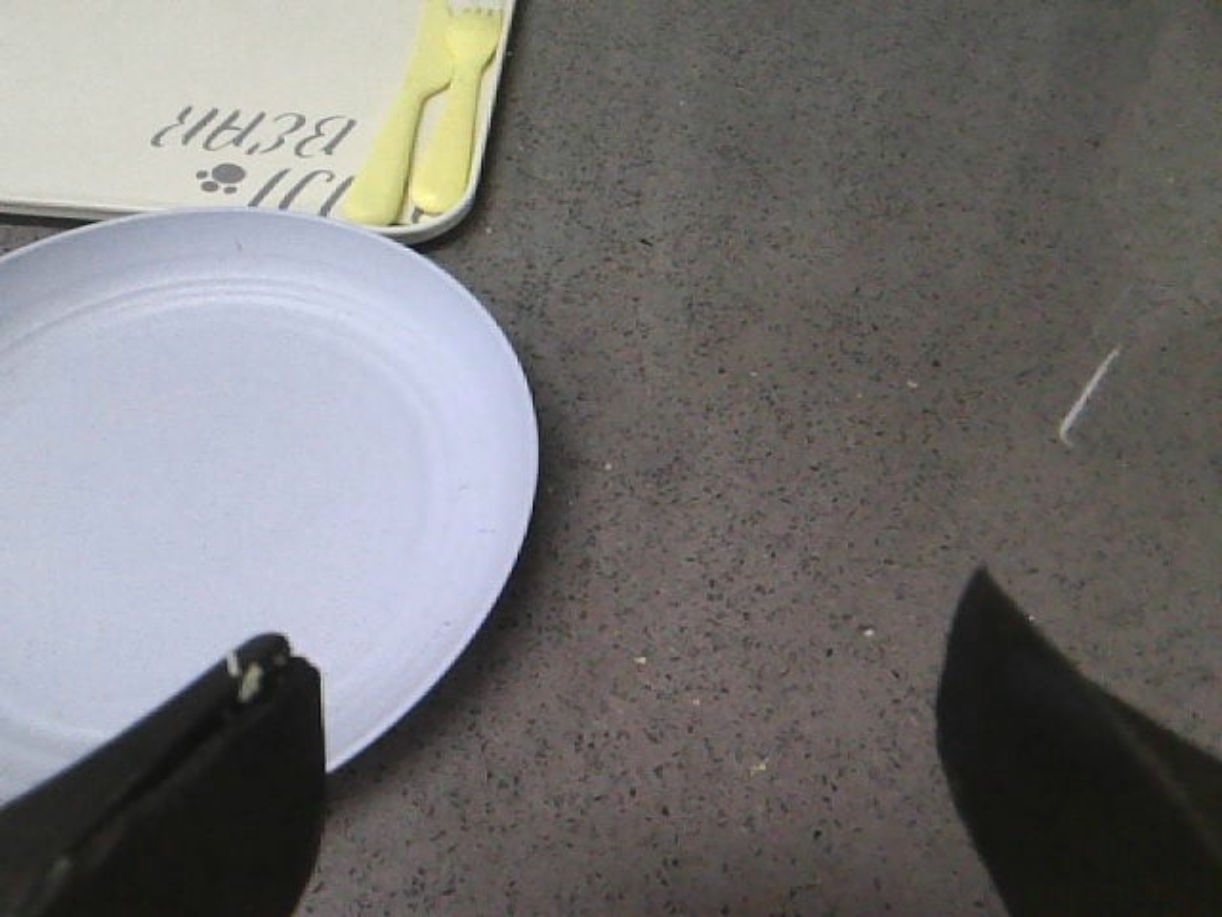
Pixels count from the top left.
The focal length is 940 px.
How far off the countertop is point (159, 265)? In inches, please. ~0.8 inches.
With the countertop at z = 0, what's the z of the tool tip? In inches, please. ~6.2 inches.
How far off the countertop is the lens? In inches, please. ~10.7 inches.
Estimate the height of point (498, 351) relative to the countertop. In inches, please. ~1.2 inches.
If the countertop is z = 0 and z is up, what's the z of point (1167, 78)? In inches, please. ~0.0 inches.
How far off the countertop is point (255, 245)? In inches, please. ~0.9 inches.
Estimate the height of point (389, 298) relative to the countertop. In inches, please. ~0.7 inches.
